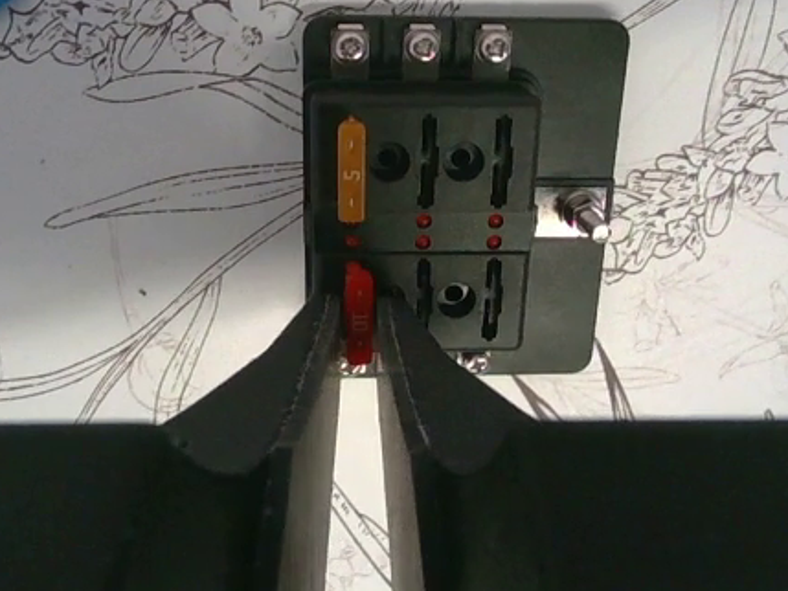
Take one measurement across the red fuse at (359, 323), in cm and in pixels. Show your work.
Actual size: about 2.1 cm
Endpoints: (359, 265), (359, 364)
Apparent size = 364 - 265 = 99 px
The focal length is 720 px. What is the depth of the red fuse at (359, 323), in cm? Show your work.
Distance from the camera = focal length * actual size / apparent size = 720 * 2.1 / 99 = 15.3 cm
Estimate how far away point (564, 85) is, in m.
0.159
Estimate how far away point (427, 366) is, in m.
0.101
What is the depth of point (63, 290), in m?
0.171
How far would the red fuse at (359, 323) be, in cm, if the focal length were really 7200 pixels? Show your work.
Distance from the camera = focal length * actual size / apparent size = 7200 * 2.1 / 99 = 152.7 cm
